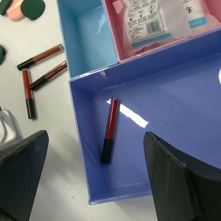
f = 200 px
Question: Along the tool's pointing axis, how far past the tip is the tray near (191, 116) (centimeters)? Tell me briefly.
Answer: Around 9.8 cm to go.

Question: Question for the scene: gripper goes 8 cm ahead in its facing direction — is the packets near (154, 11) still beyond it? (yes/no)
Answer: Yes

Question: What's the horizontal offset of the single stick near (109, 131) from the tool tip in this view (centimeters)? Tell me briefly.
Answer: Looks like 1.5 cm to the right.

